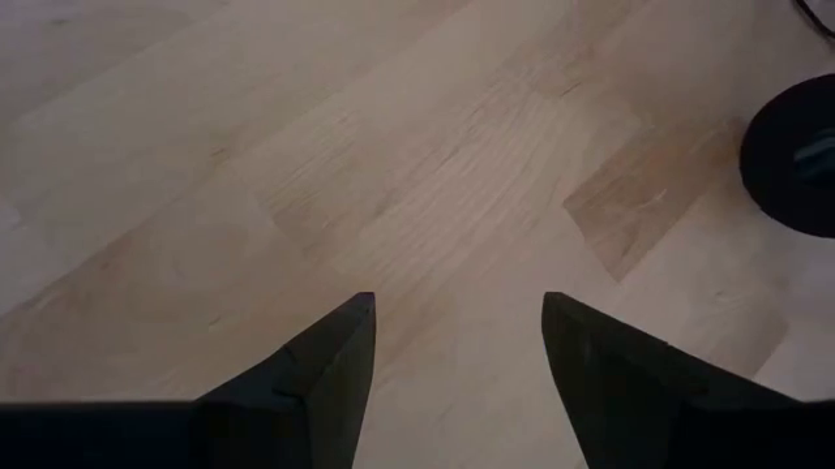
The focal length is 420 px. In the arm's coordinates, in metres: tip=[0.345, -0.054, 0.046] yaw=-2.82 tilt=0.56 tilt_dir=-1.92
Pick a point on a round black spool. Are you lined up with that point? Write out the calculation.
Round black spool: at (787, 158)
Where the gripper would land: (403, 301)
Offset right in the picture ≈ 0.166 m
Offset up in the picture ≈ 0.059 m
Picture right, in the arm's axes = (cos(yaw), sin(yaw)) = (cos(-2.82), sin(-2.82)) = (-0.949, -0.316)
Picture up, in the arm's axes = (-sin(yaw), cos(yaw)) = (0.316, -0.949)
Move = offset right × picture right + offset up × picture up = 0.166 × (-0.949, -0.316) + 0.059 × (0.316, -0.949) = (-0.139, -0.108) m
Goal = tip + move = (0.345, -0.054) + (-0.139, -0.108) = (0.206, -0.162) m
Distance to move = √((-0.139)² + (-0.108)²) = 0.176 m
Lined up (within 0.02 m)? 0.176 ≥ 0.02, so no
